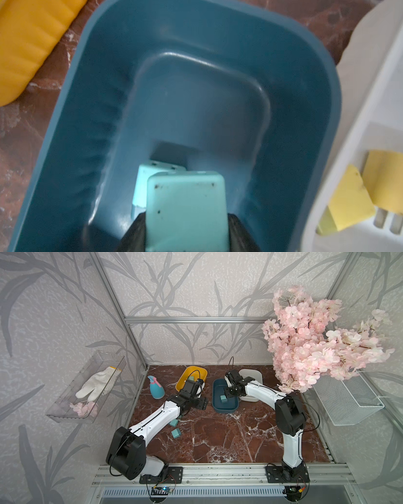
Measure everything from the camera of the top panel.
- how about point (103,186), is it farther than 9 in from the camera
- no
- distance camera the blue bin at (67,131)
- 4.2 in
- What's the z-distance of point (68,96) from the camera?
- 3.9 in
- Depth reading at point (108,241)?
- 6.1 in
